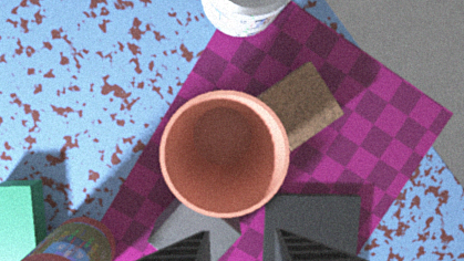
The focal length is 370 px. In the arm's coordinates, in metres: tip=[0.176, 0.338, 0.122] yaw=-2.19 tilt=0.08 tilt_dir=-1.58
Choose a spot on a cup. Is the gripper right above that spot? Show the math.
Cup: at (224, 154)
Where the gripper would land: (226, 152)
Gap right in the picture: about -0.002 m
Gap up in the picture: about -0.001 m
Picture right, in the arm's axes = (cos(yaw), sin(yaw)) = (cos(-2.19), sin(-2.19)) = (-0.580, -0.814)
Picture up, in the arm's axes = (-sin(yaw), cos(yaw)) = (0.814, -0.580)
Move = gap right * picture right + gap up * picture up = -0.002 * (-0.580, -0.814) + (-0.001) * (0.814, -0.580) = (0.000, 0.002) m
Target = tip + move = (0.176, 0.338) + (0.000, 0.002) = (0.176, 0.340) m
Length of the move = sqrt(0.000^2 + 0.002^2) = 0.002 m
Lined up (within 0.02 m)? 0.002 < 0.02, so yes
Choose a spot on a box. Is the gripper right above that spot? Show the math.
Box: at (301, 104)
Where the gripper would land: (226, 152)
Gap right in the picture: about 0.072 m
Gap up in the picture: about 0.047 m
Picture right, in the arm's axes = (cos(yaw), sin(yaw)) = (cos(-2.19), sin(-2.19)) = (-0.580, -0.814)
Picture up, in the arm's axes = (-sin(yaw), cos(yaw)) = (0.814, -0.580)
Move = gap right * picture right + gap up * picture up = 0.072 * (-0.580, -0.814) + 0.047 * (0.814, -0.580) = (-0.004, -0.086) m
Target = tip + move = (0.176, 0.338) + (-0.004, -0.086) = (0.172, 0.252) m
Length of the move = sqrt((-0.004)^2 + (-0.086)^2) = 0.086 m
Lined up (within 0.02 m)? 0.086 >= 0.02, so no
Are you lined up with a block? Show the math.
Block: at (192, 223)
Where the gripper would land: (226, 152)
Gap right in the picture: about -0.032 m
Gap up in the picture: about -0.051 m
Picture right, in the arm's axes = (cos(yaw), sin(yaw)) = (cos(-2.19), sin(-2.19)) = (-0.580, -0.814)
Picture up, in the arm's axes = (-sin(yaw), cos(yaw)) = (0.814, -0.580)
Move = gap right * picture right + gap up * picture up = -0.032 * (-0.580, -0.814) + (-0.051) * (0.814, -0.580) = (-0.023, 0.056) m
Target = tip + move = (0.176, 0.338) + (-0.023, 0.056) = (0.153, 0.394) m
Length of the move = sqrt((-0.023)^2 + 0.056^2) = 0.061 m
Lined up (within 0.02 m)? 0.061 >= 0.02, so no
